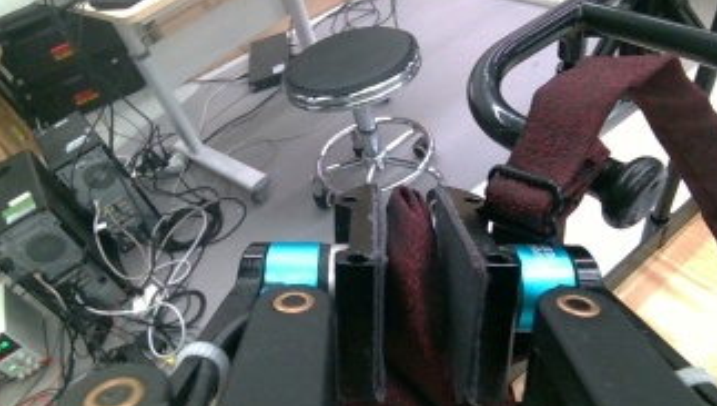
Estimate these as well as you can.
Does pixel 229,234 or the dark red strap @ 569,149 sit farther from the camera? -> Pixel 229,234
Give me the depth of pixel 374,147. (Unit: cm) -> About 130.0 cm
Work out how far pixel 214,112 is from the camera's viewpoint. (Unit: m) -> About 1.995 m
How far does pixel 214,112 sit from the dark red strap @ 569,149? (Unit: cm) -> About 204.3 cm
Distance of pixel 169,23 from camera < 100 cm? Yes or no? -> No
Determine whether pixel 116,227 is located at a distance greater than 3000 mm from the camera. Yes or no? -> No
